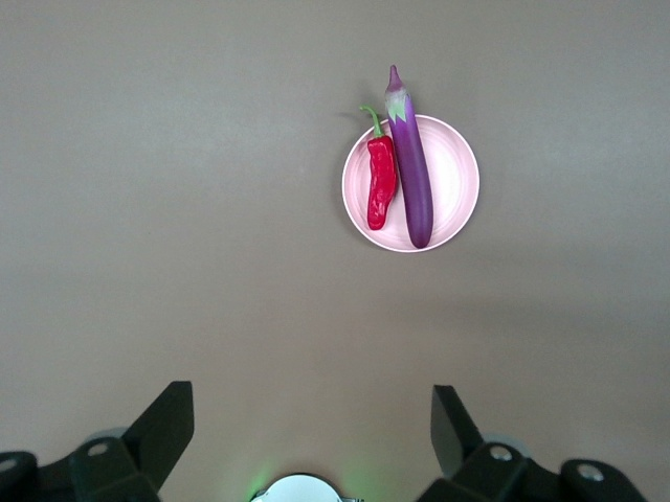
Would the eggplant be too wide to fit between fingers spread 5.2 cm apart?
A: No
B: Yes
=> A
The camera is staying still. Which way should the pink plate near (450, 157) move so it's centred from side to side in the photo?
A: right
B: left
=> B
What 3D move in camera directions (left/right, up/down, forward/back) takes the red chili pepper near (380, 146) to the position of the eggplant near (412, 167)?
A: 4.4 cm to the left / 3.1 cm up / 0.8 cm back
B: 4.4 cm to the right / 3.1 cm down / 0.8 cm back
C: 4.4 cm to the right / 3.1 cm up / 0.8 cm back
D: 4.4 cm to the left / 3.1 cm down / 0.8 cm back
=> B
